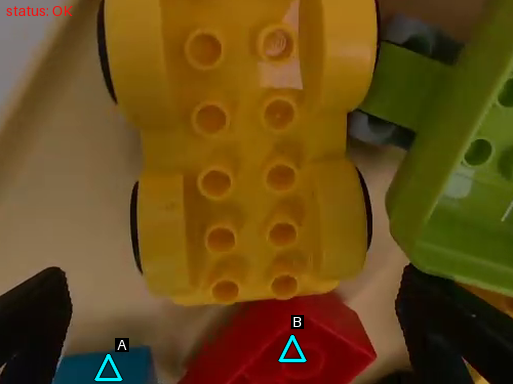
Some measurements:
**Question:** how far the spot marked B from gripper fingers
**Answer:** 4.5 centimeters

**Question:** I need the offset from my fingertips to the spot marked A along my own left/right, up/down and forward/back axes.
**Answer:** left by 4.4 centimeters, then down by 5.9 centimeters, then forward by 2.0 centimeters

